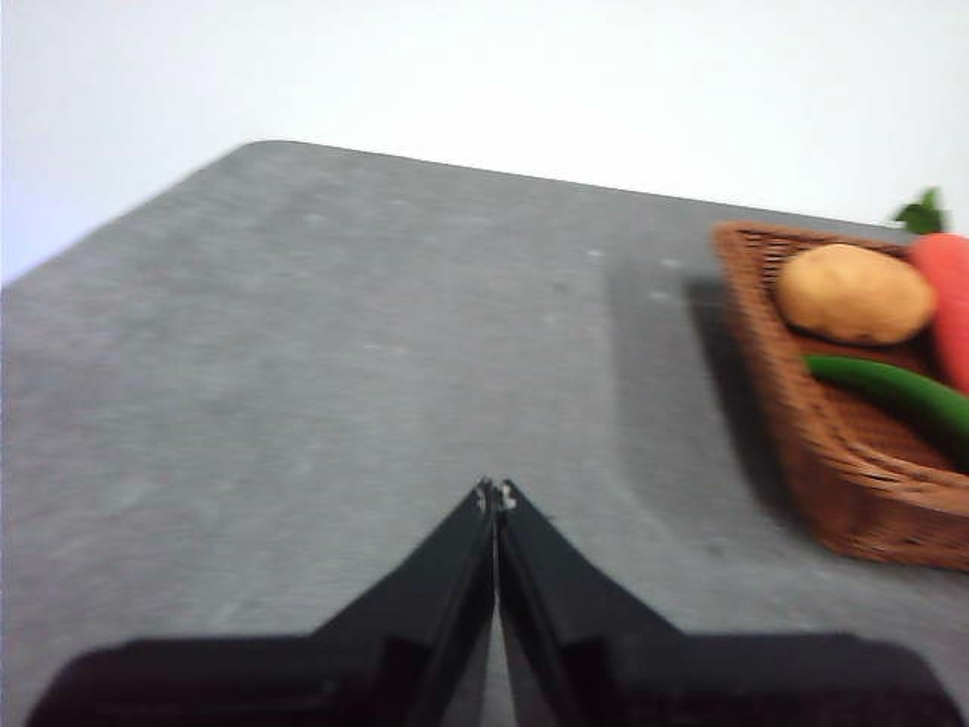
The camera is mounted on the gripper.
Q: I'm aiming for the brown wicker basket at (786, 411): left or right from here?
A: Right
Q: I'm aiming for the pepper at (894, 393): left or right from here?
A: Right
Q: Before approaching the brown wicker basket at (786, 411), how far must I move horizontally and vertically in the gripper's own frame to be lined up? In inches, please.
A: Right 5.1 in, down 2.1 in
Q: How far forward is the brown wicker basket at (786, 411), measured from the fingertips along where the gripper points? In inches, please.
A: 6.4 in
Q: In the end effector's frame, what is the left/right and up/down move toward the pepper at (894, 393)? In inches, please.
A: Right 8.7 in, down 3.0 in
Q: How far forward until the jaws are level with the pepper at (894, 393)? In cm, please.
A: 23.7 cm
